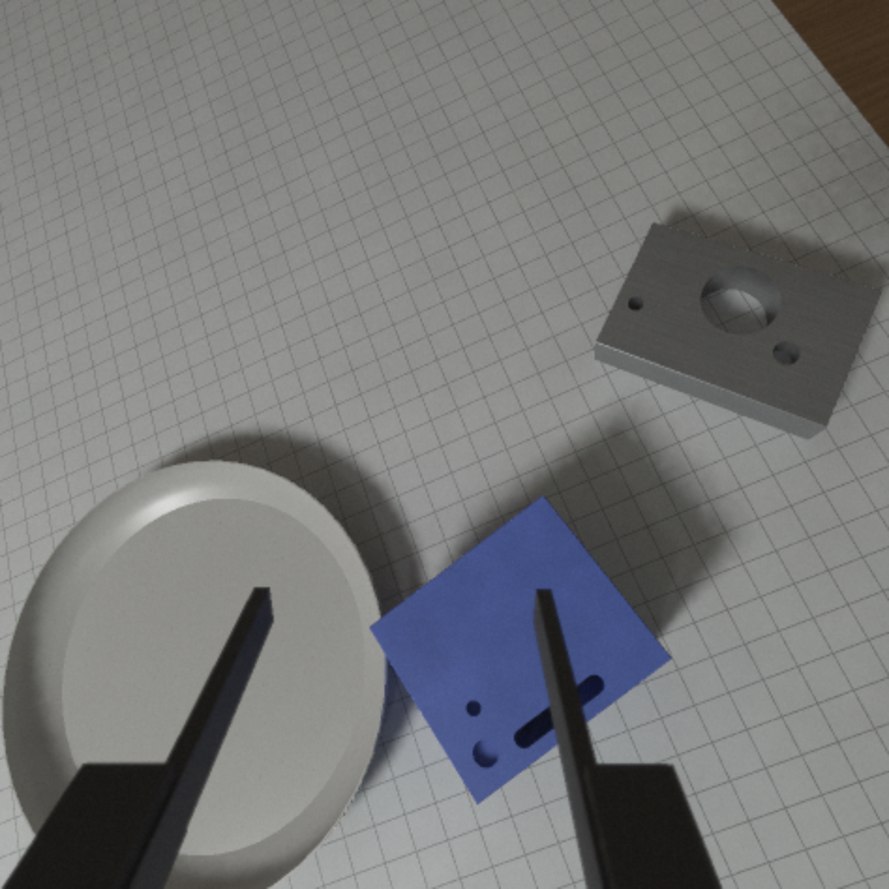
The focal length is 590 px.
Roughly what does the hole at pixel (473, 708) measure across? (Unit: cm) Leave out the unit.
0.7

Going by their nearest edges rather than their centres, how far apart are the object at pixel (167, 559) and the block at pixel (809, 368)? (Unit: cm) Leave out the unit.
18.9

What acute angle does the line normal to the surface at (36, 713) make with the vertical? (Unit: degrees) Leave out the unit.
40

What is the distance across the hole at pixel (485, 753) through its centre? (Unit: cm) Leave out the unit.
1.2

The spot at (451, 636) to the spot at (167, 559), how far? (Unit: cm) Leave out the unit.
22.4

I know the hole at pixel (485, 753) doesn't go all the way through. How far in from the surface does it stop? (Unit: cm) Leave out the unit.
0.5

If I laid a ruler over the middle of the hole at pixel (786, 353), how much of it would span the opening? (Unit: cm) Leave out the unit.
1.4

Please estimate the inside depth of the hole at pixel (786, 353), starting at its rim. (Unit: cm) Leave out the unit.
1.3

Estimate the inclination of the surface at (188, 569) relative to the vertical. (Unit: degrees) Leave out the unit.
90

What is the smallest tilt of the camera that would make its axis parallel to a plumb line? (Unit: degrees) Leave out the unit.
19

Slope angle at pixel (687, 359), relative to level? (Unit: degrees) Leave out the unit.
0

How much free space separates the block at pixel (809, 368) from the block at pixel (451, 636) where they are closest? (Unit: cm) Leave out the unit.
10.2

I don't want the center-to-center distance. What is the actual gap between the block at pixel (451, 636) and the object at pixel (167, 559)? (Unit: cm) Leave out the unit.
0.6

